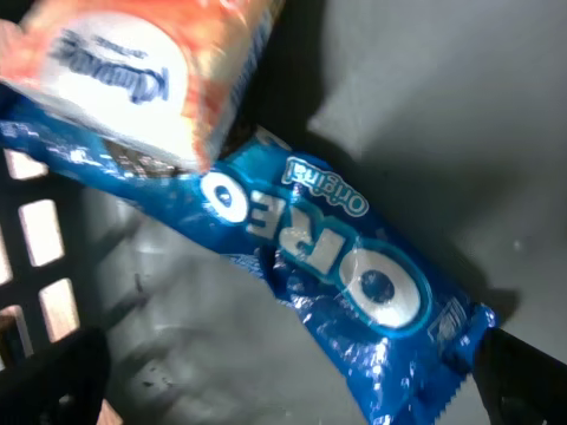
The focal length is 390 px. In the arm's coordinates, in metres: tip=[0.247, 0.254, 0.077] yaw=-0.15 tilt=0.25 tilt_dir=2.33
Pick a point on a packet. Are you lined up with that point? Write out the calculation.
Packet: at (135, 66)
Going straight down, the gripper lands at: (309, 277)
Error right in the picture ≈ -0.038 m
Error up in the picture ≈ 0.067 m
Picture right, in the arm's axes = (cos(yaw), sin(yaw)) = (cos(-0.15), sin(-0.15)) = (0.989, -0.149)
Picture up, in the arm's axes = (-sin(yaw), cos(yaw)) = (0.149, 0.989)
Move = error right × picture right + error up × picture up = -0.038 × (0.989, -0.149) + 0.067 × (0.149, 0.989) = (-0.028, 0.072) m
Target = tip + move = (0.247, 0.254) + (-0.028, 0.072) = (0.219, 0.326) m
Distance to move = √((-0.028)² + 0.072²) = 0.077 m
Lined up (within 0.02 m)? 0.077 ≥ 0.02, so no
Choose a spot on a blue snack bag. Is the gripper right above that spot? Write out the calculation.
Blue snack bag: at (271, 210)
Going straight down, the gripper lands at: (309, 277)
Error right in the picture ≈ -0.013 m
Error up in the picture ≈ 0.024 m
Picture right, in the arm's axes = (cos(yaw), sin(yaw)) = (cos(-0.15), sin(-0.15)) = (0.989, -0.149)
Picture up, in the arm's axes = (-sin(yaw), cos(yaw)) = (0.149, 0.989)
Move = error right × picture right + error up × picture up = -0.013 × (0.989, -0.149) + 0.024 × (0.149, 0.989) = (-0.009, 0.026) m
Target = tip + move = (0.247, 0.254) + (-0.009, 0.026) = (0.238, 0.280) m
Distance to move = √((-0.009)² + 0.026²) = 0.028 m
Lined up (within 0.02 m)? 0.028 ≥ 0.02, so no
